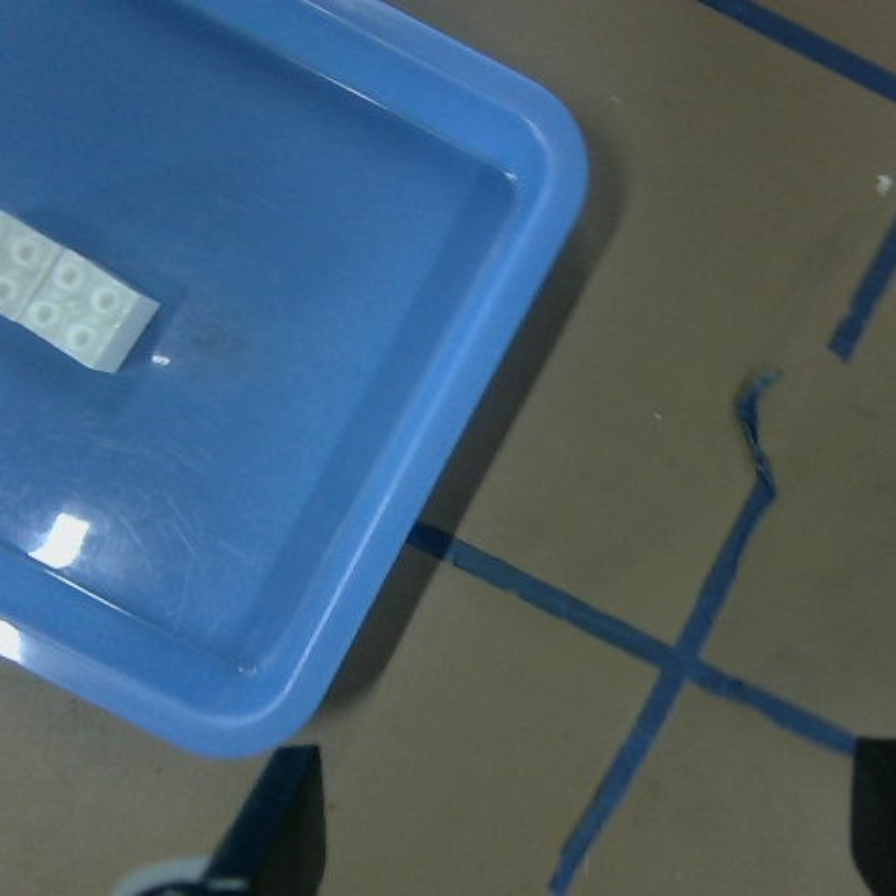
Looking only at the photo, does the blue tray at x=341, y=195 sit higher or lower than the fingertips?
In the photo, the blue tray at x=341, y=195 appears higher than the fingertips.
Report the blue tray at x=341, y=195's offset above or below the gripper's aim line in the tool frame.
In the tool frame, the up-or-down offset from the tool line to the blue tray is 13.9 cm up.
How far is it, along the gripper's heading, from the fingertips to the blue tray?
Ignoring sideways offset, the blue tray is ahead of the fingertips along the tool axis by 18.9 cm.
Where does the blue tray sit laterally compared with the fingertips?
The horizontal offset in the image from the tool tip to the blue tray is 8.1 cm left.
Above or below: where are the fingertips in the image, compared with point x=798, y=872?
In the image, the fingertips are above point x=798, y=872.
